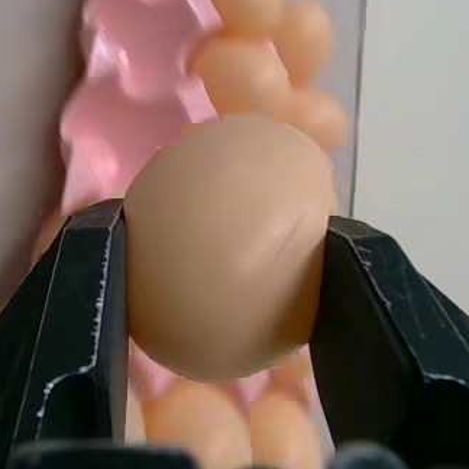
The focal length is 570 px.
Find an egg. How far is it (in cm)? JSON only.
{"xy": [227, 207], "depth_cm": 8.5}
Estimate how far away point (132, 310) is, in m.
0.087
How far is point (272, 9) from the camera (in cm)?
24.8
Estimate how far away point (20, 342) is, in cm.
6.4
